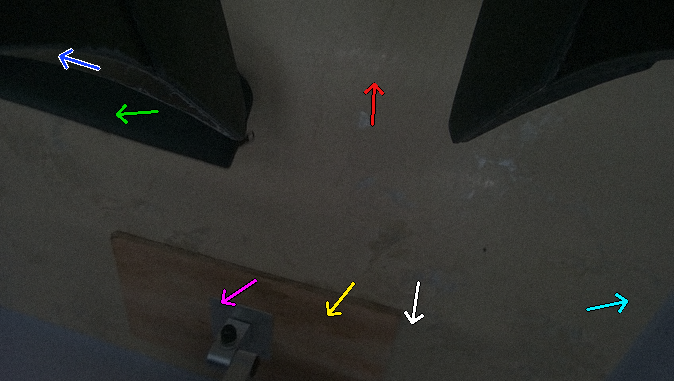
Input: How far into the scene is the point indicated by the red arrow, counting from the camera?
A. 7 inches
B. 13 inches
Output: B
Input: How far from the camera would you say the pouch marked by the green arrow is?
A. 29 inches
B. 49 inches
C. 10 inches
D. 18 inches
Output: C
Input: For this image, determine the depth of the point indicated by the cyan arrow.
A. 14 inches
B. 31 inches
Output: A
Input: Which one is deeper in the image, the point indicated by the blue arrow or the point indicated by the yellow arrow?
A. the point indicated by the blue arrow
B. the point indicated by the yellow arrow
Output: B
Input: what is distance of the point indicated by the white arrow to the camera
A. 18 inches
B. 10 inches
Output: A
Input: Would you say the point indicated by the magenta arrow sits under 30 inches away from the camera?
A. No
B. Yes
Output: B
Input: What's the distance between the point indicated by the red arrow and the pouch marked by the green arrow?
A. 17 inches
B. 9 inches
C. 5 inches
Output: B
